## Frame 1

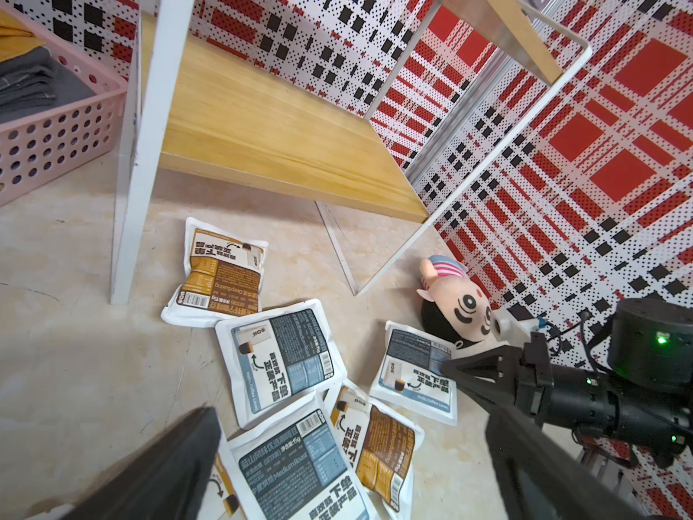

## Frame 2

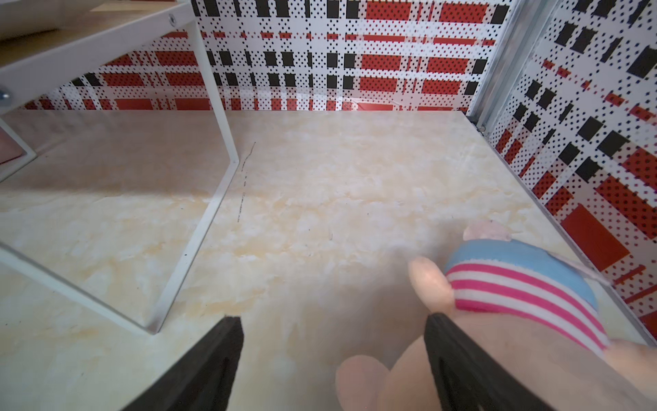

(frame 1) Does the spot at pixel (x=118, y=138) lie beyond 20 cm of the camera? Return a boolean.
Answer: true
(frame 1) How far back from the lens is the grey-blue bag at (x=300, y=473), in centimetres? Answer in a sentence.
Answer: The grey-blue bag at (x=300, y=473) lies at roughly 25.6 cm from the camera.
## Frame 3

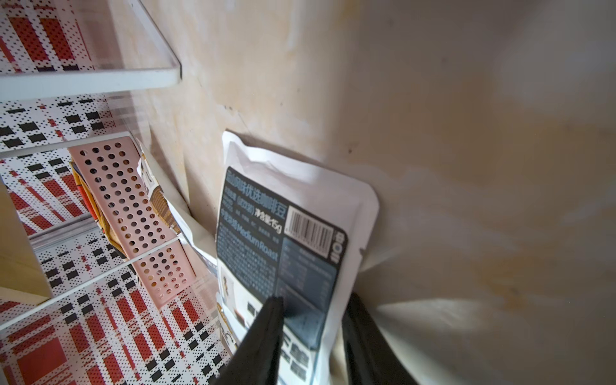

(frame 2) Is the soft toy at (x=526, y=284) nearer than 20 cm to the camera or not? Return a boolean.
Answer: true
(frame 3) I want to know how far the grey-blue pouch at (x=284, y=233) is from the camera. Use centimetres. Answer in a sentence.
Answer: The distance from the camera to the grey-blue pouch at (x=284, y=233) is 9.2 cm.
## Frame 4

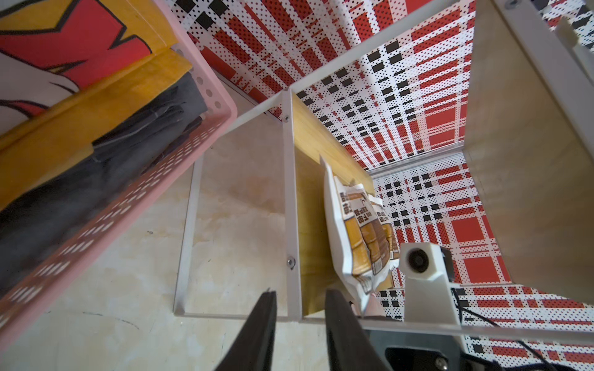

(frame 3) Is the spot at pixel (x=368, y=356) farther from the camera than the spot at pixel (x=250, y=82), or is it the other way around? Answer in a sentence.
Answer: From the camera's viewpoint, the farther of the spot at pixel (x=368, y=356) and the spot at pixel (x=250, y=82) is the spot at pixel (x=250, y=82).
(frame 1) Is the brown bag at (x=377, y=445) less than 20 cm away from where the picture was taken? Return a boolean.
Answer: false
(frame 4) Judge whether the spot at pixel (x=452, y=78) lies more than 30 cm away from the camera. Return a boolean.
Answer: true
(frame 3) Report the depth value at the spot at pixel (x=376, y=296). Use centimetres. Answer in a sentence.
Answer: As far as I can tell, the spot at pixel (x=376, y=296) is 8.7 cm from the camera.
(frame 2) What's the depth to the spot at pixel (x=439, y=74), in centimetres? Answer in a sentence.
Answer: The range from the camera to the spot at pixel (x=439, y=74) is 41.7 cm.
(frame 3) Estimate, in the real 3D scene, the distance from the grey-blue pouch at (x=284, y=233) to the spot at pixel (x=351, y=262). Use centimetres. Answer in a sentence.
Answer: The grey-blue pouch at (x=284, y=233) and the spot at pixel (x=351, y=262) are 3.1 cm apart.
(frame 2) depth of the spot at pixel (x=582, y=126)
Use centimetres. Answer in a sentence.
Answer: The distance from the camera to the spot at pixel (x=582, y=126) comes out to 28.5 cm.
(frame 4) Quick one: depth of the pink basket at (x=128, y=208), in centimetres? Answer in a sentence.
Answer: Along the camera's viewing axis, the pink basket at (x=128, y=208) is 15.3 cm out.
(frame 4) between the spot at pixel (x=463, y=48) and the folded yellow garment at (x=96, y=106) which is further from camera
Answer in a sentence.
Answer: Checking the spot at pixel (x=463, y=48) against the folded yellow garment at (x=96, y=106), the farther from the camera turns out to be the spot at pixel (x=463, y=48).
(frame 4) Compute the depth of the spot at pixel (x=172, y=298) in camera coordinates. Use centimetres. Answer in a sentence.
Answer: In camera coordinates, the spot at pixel (x=172, y=298) has a depth of 22.6 cm.
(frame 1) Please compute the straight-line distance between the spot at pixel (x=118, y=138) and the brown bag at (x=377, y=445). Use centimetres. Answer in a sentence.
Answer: The brown bag at (x=377, y=445) lies at a distance from the spot at pixel (x=118, y=138) of about 44.4 cm.
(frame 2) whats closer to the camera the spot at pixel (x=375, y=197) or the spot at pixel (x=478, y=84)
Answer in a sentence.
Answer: Between the spot at pixel (x=478, y=84) and the spot at pixel (x=375, y=197), the nearer to the camera turns out to be the spot at pixel (x=375, y=197).
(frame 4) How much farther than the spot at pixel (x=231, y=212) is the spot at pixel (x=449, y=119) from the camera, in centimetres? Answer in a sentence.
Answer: From the camera, the spot at pixel (x=449, y=119) is more distant than the spot at pixel (x=231, y=212) by 28.5 cm.
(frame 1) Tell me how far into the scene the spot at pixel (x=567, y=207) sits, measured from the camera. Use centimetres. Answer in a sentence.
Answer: The spot at pixel (x=567, y=207) sits 61.2 cm from the camera.
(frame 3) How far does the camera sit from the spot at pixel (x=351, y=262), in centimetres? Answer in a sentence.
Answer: The distance between the lens and the spot at pixel (x=351, y=262) is 7.6 cm.
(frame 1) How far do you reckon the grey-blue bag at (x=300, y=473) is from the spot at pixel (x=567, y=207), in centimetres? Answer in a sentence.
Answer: In the real scene, the grey-blue bag at (x=300, y=473) and the spot at pixel (x=567, y=207) are separated by 68.3 cm, point to point.
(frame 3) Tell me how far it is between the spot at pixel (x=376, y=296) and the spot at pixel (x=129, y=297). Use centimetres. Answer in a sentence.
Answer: Going straight from the spot at pixel (x=376, y=296) to the spot at pixel (x=129, y=297) covers 87.5 cm.
